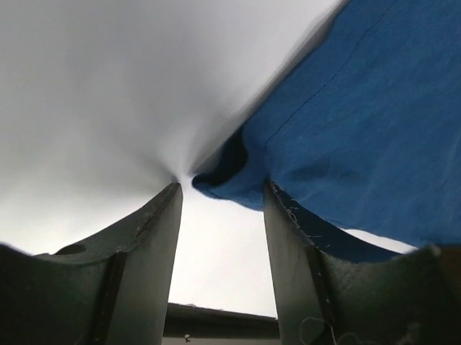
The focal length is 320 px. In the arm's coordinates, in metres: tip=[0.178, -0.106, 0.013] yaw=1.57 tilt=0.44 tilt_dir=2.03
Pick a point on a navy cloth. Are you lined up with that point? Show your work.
Navy cloth: at (368, 133)
Where the gripper would land: (217, 181)
Gap right in the image ~ 0.091 m
Gap up in the image ~ 0.002 m
Image right, in the arm's axes = (cos(yaw), sin(yaw)) = (cos(1.57), sin(1.57)) = (0.001, 1.000)
Image up, in the arm's axes = (-sin(yaw), cos(yaw)) = (-1.000, 0.001)
Move = gap right * image right + gap up * image up = 0.091 * (0.001, 1.000) + 0.002 * (-1.000, 0.001) = (-0.002, 0.091) m
New position = tip + move = (0.178, -0.106) + (-0.002, 0.091) = (0.176, -0.015) m
Length of the move = sqrt((-0.002)**2 + 0.091**2) = 0.091 m
Lined up (within 0.02 m)? 0.091 >= 0.02, so no
